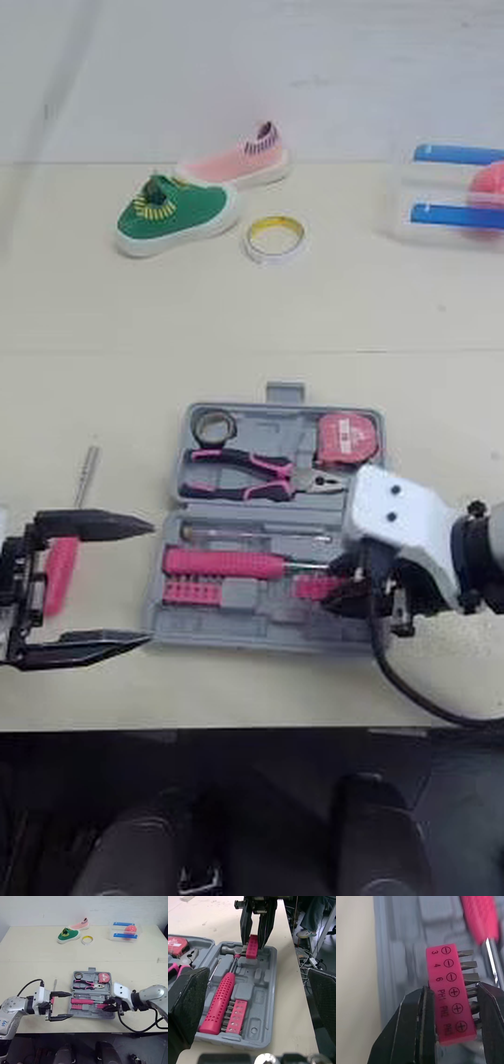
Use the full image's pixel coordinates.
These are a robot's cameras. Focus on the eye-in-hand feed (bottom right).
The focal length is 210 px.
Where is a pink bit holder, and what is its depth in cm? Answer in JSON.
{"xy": [447, 974], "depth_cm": 9.8}
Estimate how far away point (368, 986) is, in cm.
15.0
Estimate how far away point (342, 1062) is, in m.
0.14
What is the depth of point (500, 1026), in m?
0.07
